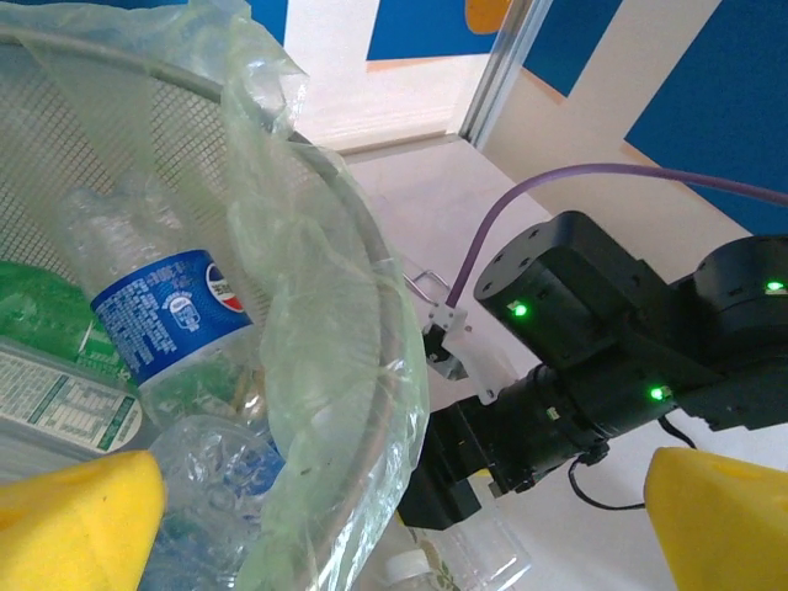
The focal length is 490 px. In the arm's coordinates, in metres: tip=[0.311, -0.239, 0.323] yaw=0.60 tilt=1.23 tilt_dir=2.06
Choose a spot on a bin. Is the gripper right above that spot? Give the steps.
Bin: pixel (74, 123)
Spot straight below the gripper: (369, 524)
Error right in the image ≈ -0.139 m
Error up in the image ≈ 0.170 m
Image right, in the arm's axes = (cos(yaw), sin(yaw)) = (cos(0.60), sin(0.60)) = (0.825, 0.565)
Image up, in the arm's axes = (-sin(yaw), cos(yaw)) = (-0.565, 0.825)
Move = error right * image right + error up * image up = -0.139 * (0.825, 0.565) + 0.170 * (-0.565, 0.825) = (-0.211, 0.062) m
Target = tip + move = (0.311, -0.239) + (-0.211, 0.062) = (0.100, -0.177) m
Distance to move = sqrt((-0.211)^2 + 0.062^2) = 0.220 m
Lined up (within 0.02 m)? 0.220 >= 0.02, so no
